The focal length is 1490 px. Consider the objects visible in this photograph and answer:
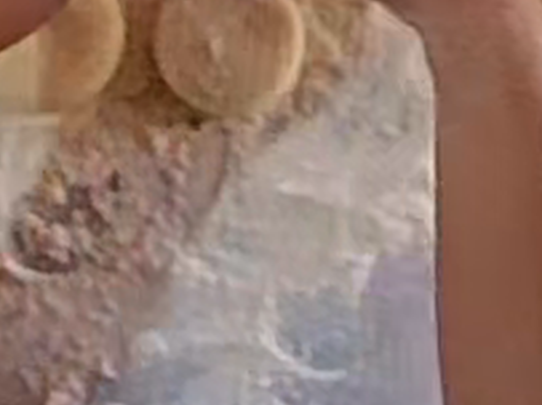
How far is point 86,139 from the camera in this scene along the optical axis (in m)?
0.623

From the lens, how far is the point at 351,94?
64.7cm

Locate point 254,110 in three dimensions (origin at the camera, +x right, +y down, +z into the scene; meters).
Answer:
(-0.007, -0.039, 0.635)

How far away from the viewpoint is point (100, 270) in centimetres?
62.1

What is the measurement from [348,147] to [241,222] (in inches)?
2.25

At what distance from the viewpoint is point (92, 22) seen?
24.30 inches

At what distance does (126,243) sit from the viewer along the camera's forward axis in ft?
2.046

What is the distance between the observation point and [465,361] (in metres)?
0.533

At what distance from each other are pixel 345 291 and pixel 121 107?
12.4 cm

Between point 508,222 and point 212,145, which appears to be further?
point 212,145

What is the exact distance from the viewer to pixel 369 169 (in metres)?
0.646

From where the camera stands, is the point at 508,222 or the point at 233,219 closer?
the point at 508,222

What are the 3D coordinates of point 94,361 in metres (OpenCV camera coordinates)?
(-0.073, 0.066, 0.617)

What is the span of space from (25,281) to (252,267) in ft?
0.314

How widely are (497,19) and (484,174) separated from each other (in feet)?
0.180

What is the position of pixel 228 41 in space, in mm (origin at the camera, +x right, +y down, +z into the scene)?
(-18, -68, 626)

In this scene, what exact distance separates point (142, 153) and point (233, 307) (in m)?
0.076

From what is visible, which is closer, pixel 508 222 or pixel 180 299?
pixel 508 222

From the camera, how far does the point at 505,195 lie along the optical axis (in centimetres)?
51.2

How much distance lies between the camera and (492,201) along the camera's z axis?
1.690 feet

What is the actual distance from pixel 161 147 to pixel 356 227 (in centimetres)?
9.1
